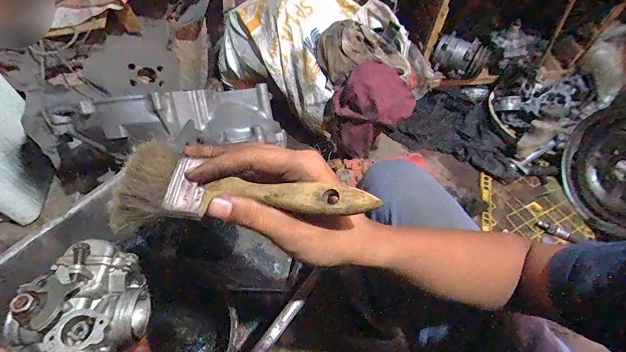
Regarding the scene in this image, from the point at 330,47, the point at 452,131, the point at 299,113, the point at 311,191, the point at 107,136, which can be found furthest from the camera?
the point at 452,131

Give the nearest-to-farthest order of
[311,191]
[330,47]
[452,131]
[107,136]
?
[311,191]
[107,136]
[330,47]
[452,131]

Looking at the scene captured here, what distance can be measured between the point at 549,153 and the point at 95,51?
56.66 inches

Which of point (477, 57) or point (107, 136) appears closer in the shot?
point (107, 136)

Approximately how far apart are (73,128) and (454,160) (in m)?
1.047

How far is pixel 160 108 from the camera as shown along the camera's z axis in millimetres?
622

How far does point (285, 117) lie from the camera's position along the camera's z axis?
1.050 m

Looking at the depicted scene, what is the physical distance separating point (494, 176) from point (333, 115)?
0.579 metres

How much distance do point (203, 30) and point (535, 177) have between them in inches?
47.59

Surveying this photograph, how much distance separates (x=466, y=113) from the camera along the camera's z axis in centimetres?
115.1

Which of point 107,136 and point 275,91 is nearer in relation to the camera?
point 107,136

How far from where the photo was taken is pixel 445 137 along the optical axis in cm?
111.2

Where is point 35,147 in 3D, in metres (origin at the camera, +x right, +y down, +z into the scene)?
(-0.776, -0.080, 0.906)

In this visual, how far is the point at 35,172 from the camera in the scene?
90.7cm

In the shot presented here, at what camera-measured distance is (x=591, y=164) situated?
95.9 cm

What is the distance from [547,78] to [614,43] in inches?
9.28

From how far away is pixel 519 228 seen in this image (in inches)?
37.99

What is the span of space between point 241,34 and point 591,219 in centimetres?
122.0

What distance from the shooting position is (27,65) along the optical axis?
0.869m

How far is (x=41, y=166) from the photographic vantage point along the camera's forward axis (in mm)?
920

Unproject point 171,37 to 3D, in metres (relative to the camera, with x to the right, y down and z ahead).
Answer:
(-0.461, -0.452, 1.053)

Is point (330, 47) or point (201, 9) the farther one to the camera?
point (201, 9)

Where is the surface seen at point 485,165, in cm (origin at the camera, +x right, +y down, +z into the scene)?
(57.2, -3.4, 107.2)
